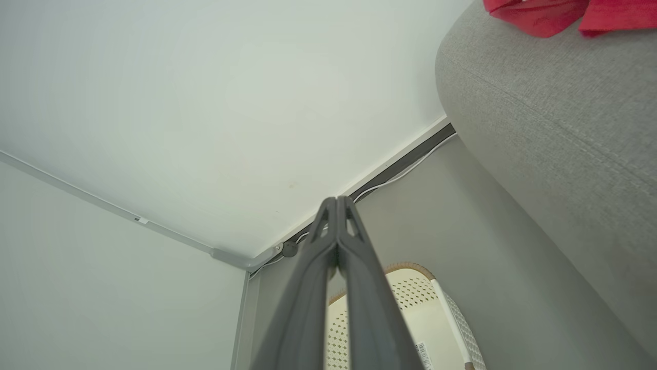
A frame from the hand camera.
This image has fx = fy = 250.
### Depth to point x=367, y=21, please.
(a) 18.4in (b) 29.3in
(a)

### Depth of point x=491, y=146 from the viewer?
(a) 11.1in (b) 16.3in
(a)

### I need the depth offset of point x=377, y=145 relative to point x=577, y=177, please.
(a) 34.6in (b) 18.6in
(b)

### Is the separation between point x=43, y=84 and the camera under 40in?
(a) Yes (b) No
(a)

